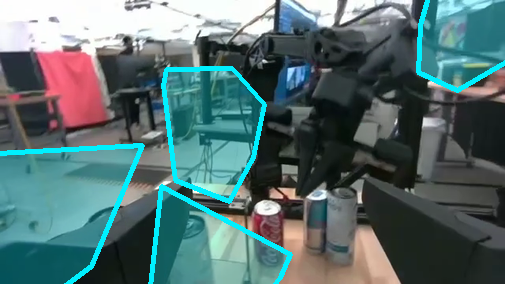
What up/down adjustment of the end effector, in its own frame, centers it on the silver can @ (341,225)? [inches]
down 10.2 inches
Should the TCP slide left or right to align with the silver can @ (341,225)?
right
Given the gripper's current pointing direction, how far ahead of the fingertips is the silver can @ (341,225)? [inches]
about 12.4 inches
